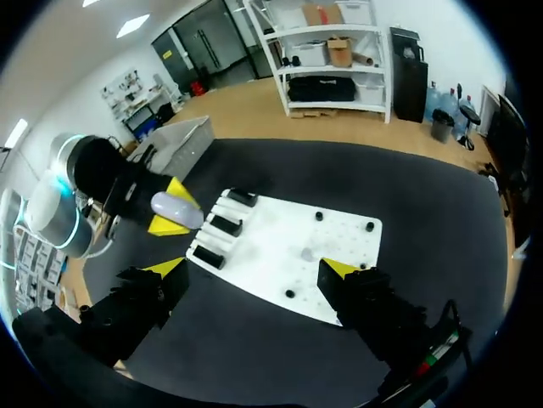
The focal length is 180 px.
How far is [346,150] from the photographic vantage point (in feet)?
1.100

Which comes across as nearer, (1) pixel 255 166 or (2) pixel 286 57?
(1) pixel 255 166

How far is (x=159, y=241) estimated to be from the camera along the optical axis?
1.150 ft

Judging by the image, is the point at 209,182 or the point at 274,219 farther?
the point at 209,182

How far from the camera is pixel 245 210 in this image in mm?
319

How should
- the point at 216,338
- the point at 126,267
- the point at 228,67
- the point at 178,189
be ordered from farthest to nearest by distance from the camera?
the point at 228,67 > the point at 126,267 > the point at 216,338 > the point at 178,189

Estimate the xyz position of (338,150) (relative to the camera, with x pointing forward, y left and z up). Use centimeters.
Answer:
(34.3, -16.4, 10.0)

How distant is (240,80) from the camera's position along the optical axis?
11.604 feet

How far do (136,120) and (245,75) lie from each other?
8.861ft

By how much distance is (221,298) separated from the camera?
0.784 feet

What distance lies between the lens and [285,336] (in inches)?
7.13

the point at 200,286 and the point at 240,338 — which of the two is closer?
the point at 240,338

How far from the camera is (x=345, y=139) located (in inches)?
56.41

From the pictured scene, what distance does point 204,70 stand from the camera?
11.398 ft

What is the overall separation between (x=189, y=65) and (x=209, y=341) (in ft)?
16.767

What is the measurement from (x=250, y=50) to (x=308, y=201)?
13.068 ft

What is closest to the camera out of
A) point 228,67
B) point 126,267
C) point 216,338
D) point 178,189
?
point 178,189

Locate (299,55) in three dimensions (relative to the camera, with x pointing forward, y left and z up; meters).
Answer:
(1.278, -0.380, 1.357)

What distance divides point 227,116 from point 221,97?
1.246m

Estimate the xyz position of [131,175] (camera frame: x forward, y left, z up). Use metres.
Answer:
(0.178, 0.158, 0.028)

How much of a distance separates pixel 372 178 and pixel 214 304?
34.2cm

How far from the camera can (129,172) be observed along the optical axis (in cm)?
17.9

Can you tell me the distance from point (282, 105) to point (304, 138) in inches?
34.19
